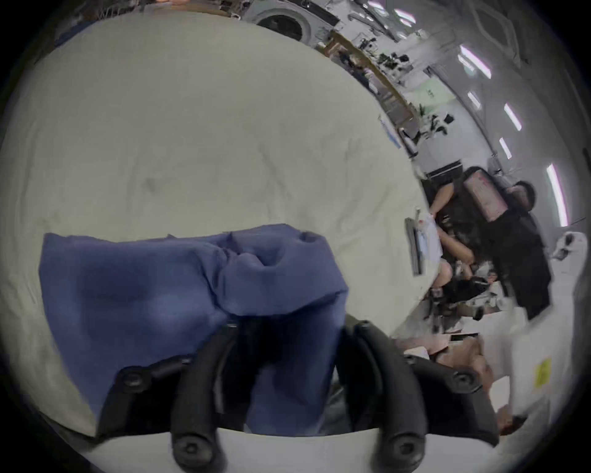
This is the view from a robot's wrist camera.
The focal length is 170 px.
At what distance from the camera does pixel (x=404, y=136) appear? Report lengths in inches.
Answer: It's about 114 in away.
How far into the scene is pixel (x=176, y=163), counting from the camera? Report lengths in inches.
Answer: Looks like 5 in.
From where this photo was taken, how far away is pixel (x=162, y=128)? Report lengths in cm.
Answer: About 11 cm.
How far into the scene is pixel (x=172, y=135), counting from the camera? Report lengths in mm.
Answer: Around 119 mm.
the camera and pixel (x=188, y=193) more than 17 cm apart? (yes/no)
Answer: No
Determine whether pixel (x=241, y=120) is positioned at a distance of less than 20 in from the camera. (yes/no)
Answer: Yes
